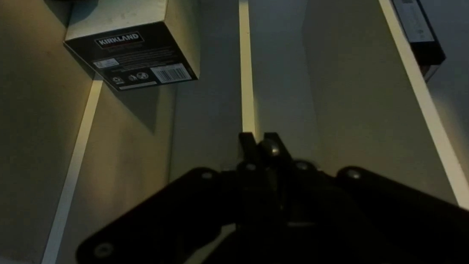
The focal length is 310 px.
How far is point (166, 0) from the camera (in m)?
0.30
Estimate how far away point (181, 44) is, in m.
0.33
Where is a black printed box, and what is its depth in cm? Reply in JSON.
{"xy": [134, 32], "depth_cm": 30.6}
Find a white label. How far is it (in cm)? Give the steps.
Pixel: (172, 72)
Edges: (155, 75), (187, 71)
Span in pixels = √((187 − 155)² + (75 − 71)²) = 32 px
Actual span ≈ 3.8 cm
Distance from the camera = focal length × actual span ÷ span in pixels = 310 × 3.8 ÷ 32 = 36.8 cm
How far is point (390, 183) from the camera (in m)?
0.12
